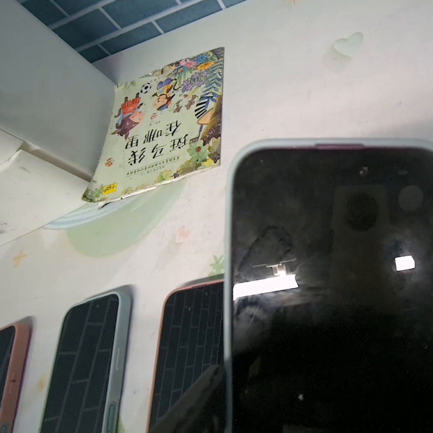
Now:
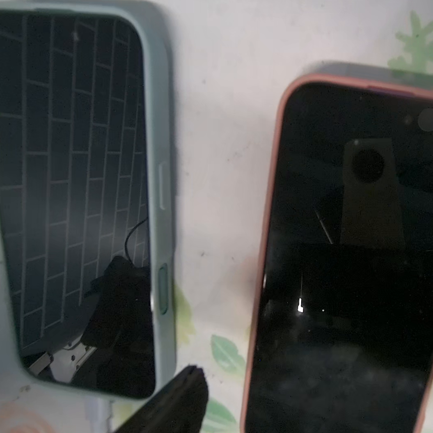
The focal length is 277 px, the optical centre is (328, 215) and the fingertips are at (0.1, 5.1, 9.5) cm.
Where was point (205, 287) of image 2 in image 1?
[133, 412]
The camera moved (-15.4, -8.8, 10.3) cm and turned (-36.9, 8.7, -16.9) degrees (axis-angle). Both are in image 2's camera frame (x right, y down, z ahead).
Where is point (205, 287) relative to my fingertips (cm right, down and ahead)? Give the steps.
In image 1: (133, 412)
Lens distortion: small, but non-square pixels can throw off triangulation
Estimated depth ≈ 12.2 cm
Right of the camera ≈ -5.4 cm
Down from the camera ≈ 2.9 cm
From the fingertips = (right, down, depth) − fingertips = (-5.4, 2.9, 12.2) − (0.1, 5.1, 9.5) = (-5.5, -2.2, 2.7) cm
If I closed now, would that point be between the fingertips? no
